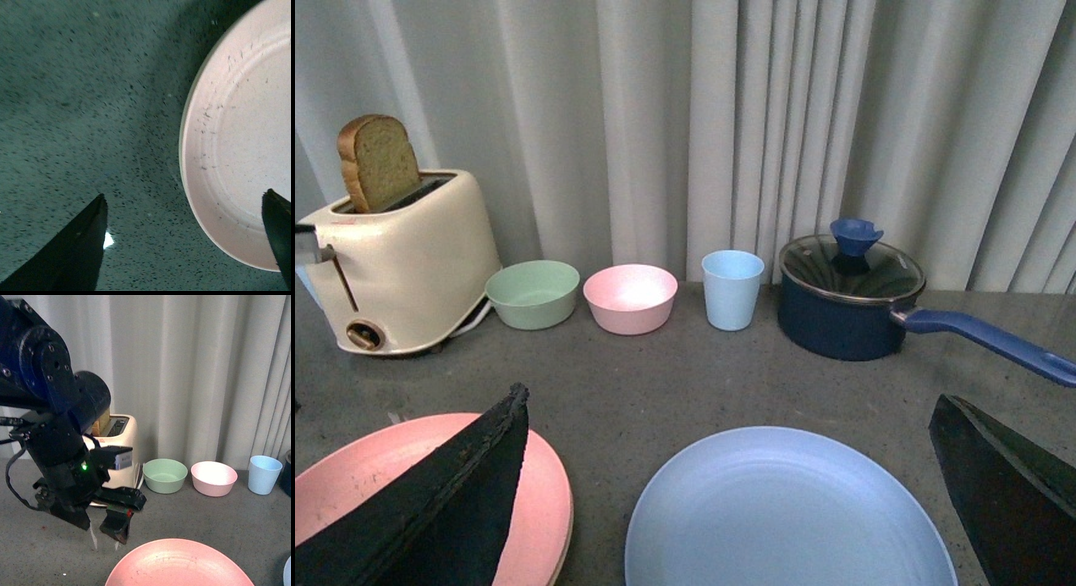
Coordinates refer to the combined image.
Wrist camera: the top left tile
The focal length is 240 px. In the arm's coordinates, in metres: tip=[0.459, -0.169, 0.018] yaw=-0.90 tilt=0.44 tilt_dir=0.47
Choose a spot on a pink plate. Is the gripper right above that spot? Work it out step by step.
Pink plate: pixel (282, 121)
Spot straight below the gripper: (157, 162)
Error right in the image ≈ 0.104 m
Error up in the image ≈ 0.038 m
Image right, in the arm's axes = (cos(yaw), sin(yaw)) = (cos(-0.90), sin(-0.90)) = (0.622, -0.783)
Image up, in the arm's axes = (-sin(yaw), cos(yaw)) = (0.783, 0.622)
Move = error right · image right + error up · image up = 0.104 · (0.622, -0.783) + 0.038 · (0.783, 0.622) = (0.094, -0.058) m
Target = tip + move = (0.459, -0.169) + (0.094, -0.058) = (0.553, -0.227) m
Length of the move = √(0.094² + (-0.058)²) = 0.110 m
Lined up (within 0.02 m)? 0.110 ≥ 0.02, so no
